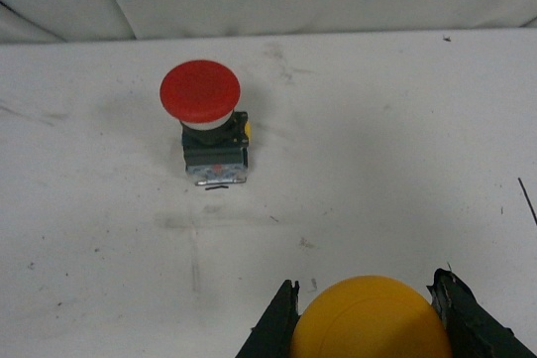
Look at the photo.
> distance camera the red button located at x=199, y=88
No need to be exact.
19 cm.
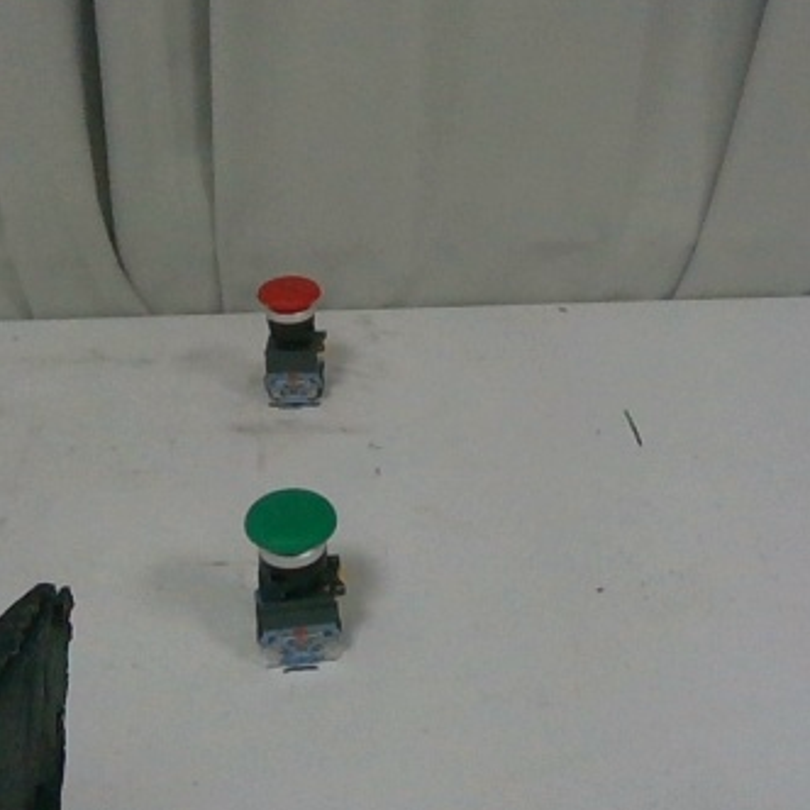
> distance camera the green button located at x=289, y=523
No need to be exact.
39 cm.
